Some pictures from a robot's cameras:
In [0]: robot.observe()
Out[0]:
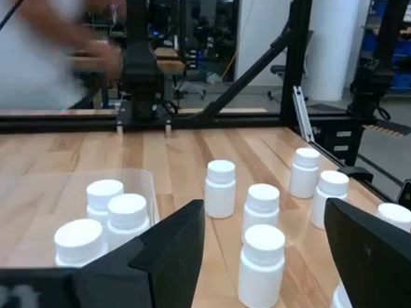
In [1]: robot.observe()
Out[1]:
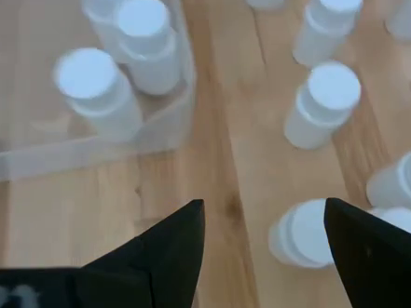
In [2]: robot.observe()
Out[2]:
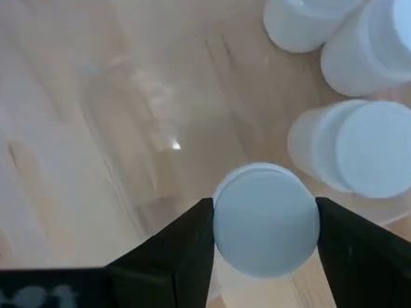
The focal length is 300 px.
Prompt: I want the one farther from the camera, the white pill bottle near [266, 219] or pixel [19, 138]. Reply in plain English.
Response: Looks like pixel [19, 138].

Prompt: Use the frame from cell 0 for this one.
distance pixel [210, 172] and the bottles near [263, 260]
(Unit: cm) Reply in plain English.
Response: Somewhere around 15.9 cm.

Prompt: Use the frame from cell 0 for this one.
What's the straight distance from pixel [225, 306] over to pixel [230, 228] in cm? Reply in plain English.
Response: It's about 11.9 cm.

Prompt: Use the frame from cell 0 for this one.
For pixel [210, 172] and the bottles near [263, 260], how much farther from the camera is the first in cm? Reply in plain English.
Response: Looks like 13.9 cm.

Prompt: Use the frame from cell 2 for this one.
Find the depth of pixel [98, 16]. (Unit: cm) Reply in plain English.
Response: The camera is 18.2 cm from pixel [98, 16].

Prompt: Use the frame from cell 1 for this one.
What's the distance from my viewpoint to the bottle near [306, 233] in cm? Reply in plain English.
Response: 15.9 cm.

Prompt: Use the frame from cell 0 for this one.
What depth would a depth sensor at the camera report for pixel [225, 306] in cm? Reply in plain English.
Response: Approximately 27.3 cm.

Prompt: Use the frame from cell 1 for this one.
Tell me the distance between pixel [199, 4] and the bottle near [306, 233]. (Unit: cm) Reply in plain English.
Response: ~24.6 cm

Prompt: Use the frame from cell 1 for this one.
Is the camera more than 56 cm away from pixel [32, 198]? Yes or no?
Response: no

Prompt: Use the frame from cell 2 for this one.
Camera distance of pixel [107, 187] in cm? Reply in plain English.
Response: The camera is 18.8 cm from pixel [107, 187].

